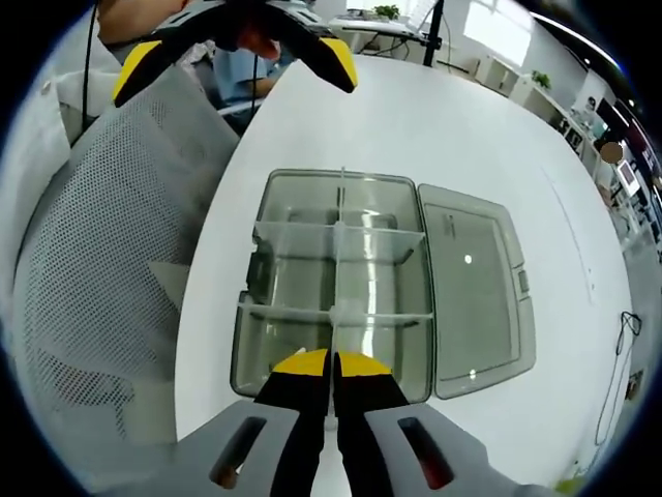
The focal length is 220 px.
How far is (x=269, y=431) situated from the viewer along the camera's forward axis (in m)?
0.045

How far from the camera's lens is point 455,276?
0.486ft

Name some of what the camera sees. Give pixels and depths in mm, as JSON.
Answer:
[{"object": "long dividers", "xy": [383, 234], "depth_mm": 139}, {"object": "open plastic box", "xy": [284, 347], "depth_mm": 150}]

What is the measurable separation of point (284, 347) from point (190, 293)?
0.099 metres

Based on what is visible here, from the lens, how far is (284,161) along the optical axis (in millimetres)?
232

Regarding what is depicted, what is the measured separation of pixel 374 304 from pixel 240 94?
0.880 meters

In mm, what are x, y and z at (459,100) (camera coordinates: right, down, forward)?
(296, -352, 349)

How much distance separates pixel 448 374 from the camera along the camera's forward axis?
0.379 feet

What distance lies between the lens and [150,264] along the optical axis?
157 millimetres

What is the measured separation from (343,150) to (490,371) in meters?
0.267

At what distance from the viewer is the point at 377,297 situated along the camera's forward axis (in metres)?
0.168

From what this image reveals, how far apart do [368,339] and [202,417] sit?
0.518ft

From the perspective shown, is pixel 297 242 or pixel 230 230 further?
pixel 230 230

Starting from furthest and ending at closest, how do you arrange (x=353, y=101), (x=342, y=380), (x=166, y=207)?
1. (x=353, y=101)
2. (x=166, y=207)
3. (x=342, y=380)

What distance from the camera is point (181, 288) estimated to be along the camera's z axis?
0.182 metres

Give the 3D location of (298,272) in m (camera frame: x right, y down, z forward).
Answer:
(-0.027, 0.016, 0.176)

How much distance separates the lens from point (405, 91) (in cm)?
33.6

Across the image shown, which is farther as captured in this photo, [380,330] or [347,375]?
[380,330]
